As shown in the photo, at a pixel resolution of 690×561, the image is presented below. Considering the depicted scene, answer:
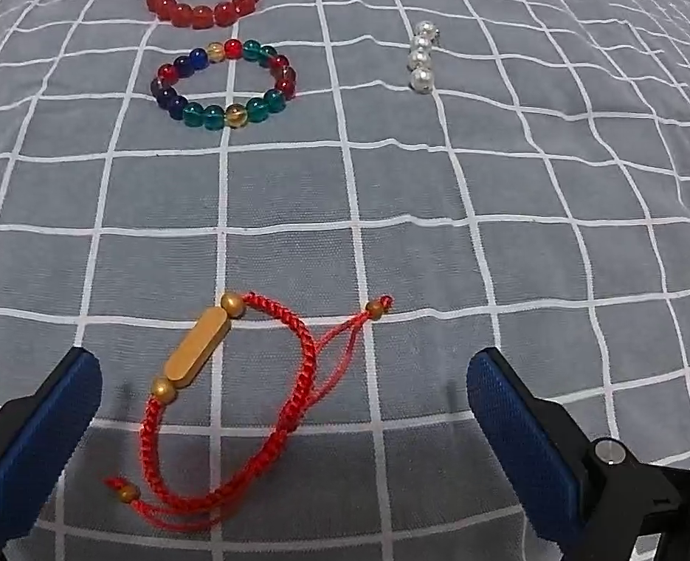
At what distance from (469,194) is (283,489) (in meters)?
0.13

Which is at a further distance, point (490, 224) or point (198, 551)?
point (490, 224)

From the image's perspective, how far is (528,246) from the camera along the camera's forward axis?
0.17 metres

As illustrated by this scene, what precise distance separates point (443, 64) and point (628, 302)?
14.6 cm

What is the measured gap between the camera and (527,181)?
0.610 feet

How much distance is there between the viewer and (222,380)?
0.14 metres

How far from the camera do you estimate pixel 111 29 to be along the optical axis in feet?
0.67

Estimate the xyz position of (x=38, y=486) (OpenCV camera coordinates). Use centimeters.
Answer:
(-5.8, 4.3, 6.8)

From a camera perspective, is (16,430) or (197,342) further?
(197,342)

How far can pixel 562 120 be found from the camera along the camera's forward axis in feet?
0.68

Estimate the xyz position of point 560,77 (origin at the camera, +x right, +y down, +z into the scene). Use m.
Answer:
(0.128, -0.111, 0.222)

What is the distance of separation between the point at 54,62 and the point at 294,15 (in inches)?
5.36

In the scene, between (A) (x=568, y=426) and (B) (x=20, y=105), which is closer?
(A) (x=568, y=426)

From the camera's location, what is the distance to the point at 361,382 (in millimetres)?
144

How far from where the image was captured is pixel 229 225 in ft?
0.53

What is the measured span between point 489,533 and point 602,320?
3.66 inches

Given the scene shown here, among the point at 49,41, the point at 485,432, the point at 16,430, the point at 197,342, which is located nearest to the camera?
the point at 16,430

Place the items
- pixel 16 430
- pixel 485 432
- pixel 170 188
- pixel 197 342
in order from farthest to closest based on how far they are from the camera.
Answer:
pixel 170 188, pixel 197 342, pixel 485 432, pixel 16 430

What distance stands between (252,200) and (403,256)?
0.197 ft

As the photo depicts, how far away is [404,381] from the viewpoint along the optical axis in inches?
5.73

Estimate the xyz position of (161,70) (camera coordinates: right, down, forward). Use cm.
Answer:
(-8.6, -9.9, 18.7)

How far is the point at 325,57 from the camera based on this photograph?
205mm

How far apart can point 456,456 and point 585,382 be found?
0.196 ft
